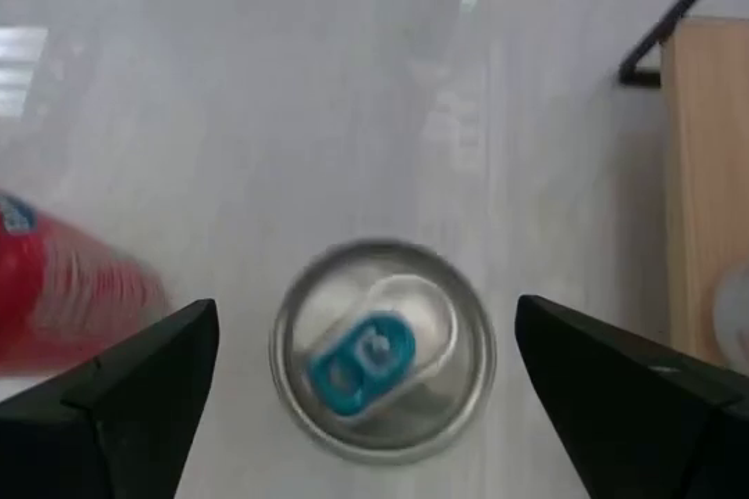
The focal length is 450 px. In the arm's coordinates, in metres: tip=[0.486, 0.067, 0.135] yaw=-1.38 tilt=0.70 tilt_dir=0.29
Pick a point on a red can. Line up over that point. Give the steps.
Red can: at (13, 297)
Going straight down, the gripper lands at: (366, 369)
Gap right in the image ≈ -0.102 m
Gap up in the image ≈ 0.011 m
Image right, in the arm's axes = (cos(yaw), sin(yaw)) = (cos(-1.38), sin(-1.38)) = (0.190, -0.982)
Image up, in the arm's axes = (-sin(yaw), cos(yaw)) = (0.982, 0.190)
Move = gap right · image right + gap up · image up = -0.102 · (0.190, -0.982) + 0.011 · (0.982, 0.190) = (-0.009, 0.102) m
Target = tip + move = (0.486, 0.067) + (-0.009, 0.102) = (0.477, 0.169) m
Distance to move = √((-0.009)² + 0.102²) = 0.102 m
Lined up before the move (within 0.02 m)? 0.102 ≥ 0.02, so no
